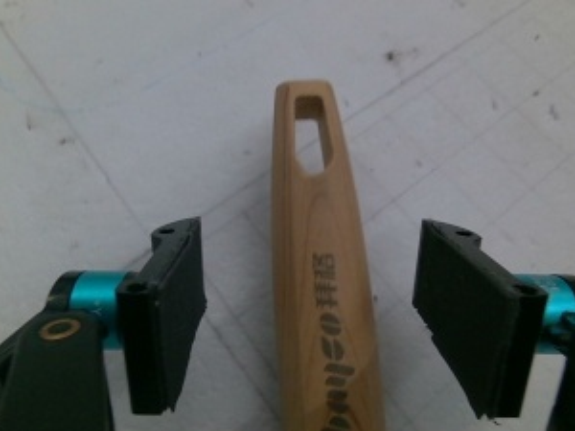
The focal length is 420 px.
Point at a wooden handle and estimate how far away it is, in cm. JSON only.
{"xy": [324, 313], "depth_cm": 9.4}
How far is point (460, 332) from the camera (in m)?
0.080
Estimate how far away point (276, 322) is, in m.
0.099
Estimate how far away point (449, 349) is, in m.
0.084
